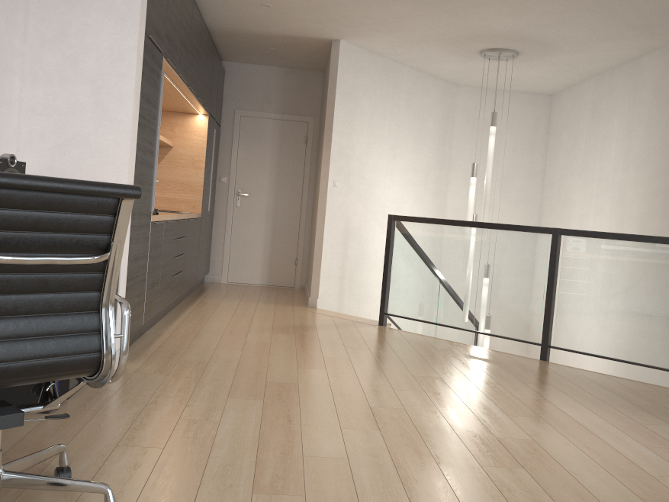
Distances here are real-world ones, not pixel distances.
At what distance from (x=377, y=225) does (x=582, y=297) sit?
9.65 feet

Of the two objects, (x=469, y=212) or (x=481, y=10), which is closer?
(x=481, y=10)

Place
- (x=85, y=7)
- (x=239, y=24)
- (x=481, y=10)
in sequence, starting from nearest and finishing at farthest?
1. (x=85, y=7)
2. (x=481, y=10)
3. (x=239, y=24)

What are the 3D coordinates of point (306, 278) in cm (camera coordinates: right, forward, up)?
(-35, 843, -35)

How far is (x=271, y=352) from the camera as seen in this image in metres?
4.58

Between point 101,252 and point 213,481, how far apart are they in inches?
37.6

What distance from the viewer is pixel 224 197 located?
327 inches

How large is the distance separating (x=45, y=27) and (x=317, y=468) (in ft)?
9.01

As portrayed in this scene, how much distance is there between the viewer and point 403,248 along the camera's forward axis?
5.96m

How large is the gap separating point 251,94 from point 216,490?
21.6ft

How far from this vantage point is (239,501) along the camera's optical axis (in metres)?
2.23

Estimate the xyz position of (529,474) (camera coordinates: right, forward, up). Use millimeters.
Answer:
(773, 2686, -886)

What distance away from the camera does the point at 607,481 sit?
2681 mm

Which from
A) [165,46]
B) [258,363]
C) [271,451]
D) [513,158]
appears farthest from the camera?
[513,158]

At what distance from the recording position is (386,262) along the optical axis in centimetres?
606

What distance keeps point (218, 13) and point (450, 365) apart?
12.5 ft

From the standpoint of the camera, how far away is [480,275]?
5465mm

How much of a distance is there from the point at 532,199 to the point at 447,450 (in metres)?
6.21

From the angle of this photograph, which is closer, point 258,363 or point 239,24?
point 258,363

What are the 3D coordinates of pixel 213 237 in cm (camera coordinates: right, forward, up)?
(-149, 832, 16)

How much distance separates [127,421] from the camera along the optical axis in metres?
2.92

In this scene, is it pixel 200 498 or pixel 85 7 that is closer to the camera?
pixel 200 498

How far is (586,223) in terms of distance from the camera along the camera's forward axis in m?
7.25
